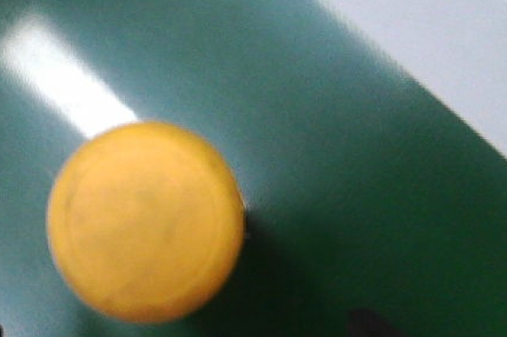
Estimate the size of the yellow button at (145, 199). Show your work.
Actual size ~ 4.0 cm
Edge pixels: (145, 123), (145, 321)
Size in the image = 321 - 123 = 198 px
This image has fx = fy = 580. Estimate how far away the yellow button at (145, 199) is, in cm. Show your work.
Distance from the camera = focal length * actual size / size in the image = 580 * 4.0 / 198 = 11.7 cm
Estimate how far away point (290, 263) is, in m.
0.181
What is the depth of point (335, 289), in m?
0.179
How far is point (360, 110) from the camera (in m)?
0.181
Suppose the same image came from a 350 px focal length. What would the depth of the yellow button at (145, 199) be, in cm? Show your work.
Distance from the camera = focal length * actual size / size in the image = 350 * 4.0 / 198 = 7.1 cm
